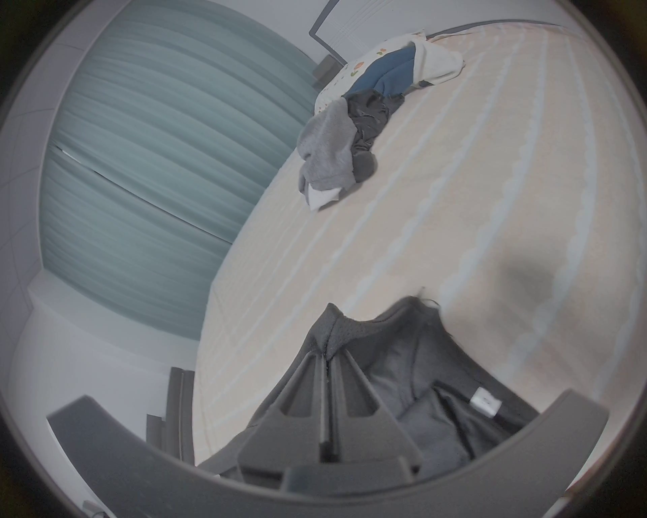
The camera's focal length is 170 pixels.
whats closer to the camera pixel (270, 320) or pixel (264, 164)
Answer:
Pixel (270, 320).
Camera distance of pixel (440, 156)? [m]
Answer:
0.182 meters.
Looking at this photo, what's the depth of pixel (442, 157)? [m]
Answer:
0.179 meters.
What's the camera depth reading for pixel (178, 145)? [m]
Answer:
0.938 meters.
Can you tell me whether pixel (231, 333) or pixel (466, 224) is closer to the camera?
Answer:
Pixel (466, 224).
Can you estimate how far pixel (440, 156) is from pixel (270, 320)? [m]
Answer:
0.396 meters.
